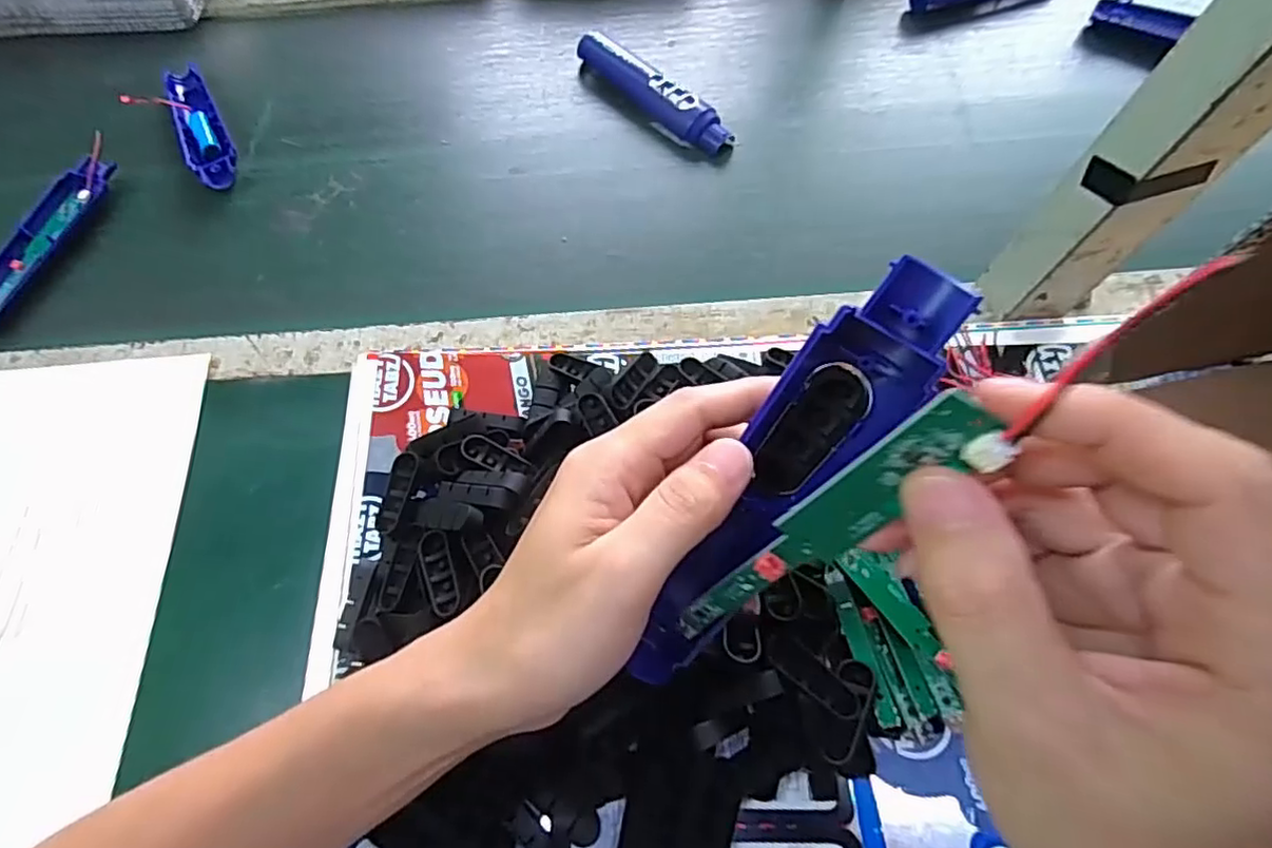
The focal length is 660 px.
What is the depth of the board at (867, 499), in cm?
19.3
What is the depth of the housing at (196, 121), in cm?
58.5
